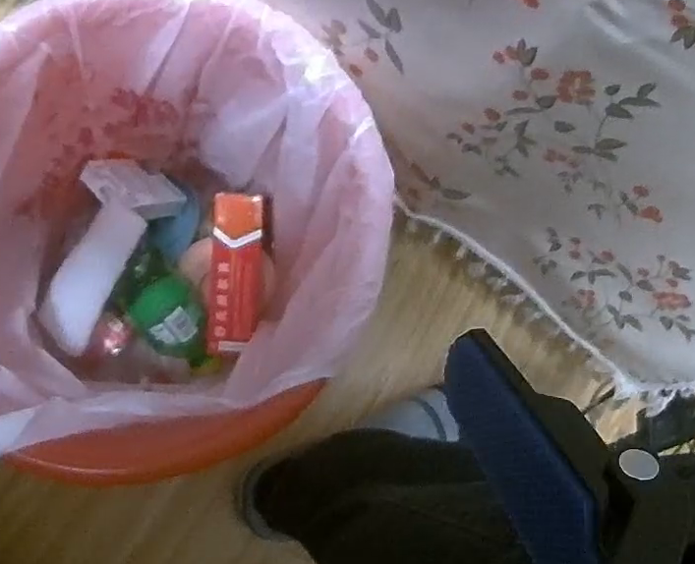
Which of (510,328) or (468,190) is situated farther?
(510,328)

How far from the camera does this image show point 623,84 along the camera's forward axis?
0.241 m

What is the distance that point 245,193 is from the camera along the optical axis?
1.687 feet

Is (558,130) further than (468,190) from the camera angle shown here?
No

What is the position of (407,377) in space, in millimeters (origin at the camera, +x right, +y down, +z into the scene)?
(63, 98, 612)

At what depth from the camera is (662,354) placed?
1.341 ft

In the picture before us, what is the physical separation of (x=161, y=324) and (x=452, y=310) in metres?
0.303

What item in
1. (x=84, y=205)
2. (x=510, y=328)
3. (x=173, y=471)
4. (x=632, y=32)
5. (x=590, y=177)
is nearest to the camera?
(x=632, y=32)

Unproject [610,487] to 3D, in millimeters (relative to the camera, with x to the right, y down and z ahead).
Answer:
(40, 31, 81)

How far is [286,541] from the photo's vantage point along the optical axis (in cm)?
56.6

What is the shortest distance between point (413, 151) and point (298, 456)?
291 millimetres

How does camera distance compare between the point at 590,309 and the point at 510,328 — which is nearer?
the point at 590,309

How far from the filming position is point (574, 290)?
425 mm

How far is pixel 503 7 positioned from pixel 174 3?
20.9 cm

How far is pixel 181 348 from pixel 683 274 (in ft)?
1.281

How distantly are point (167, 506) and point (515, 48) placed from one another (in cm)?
49.8

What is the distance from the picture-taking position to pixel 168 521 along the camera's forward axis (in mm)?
541

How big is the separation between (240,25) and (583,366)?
53.3 centimetres

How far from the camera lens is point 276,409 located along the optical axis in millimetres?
304

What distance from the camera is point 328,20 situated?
325 millimetres

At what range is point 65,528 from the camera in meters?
0.515

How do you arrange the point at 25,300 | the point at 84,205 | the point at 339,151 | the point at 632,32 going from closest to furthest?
1. the point at 632,32
2. the point at 339,151
3. the point at 25,300
4. the point at 84,205

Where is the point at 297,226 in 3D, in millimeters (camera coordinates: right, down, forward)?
(-38, -42, 456)
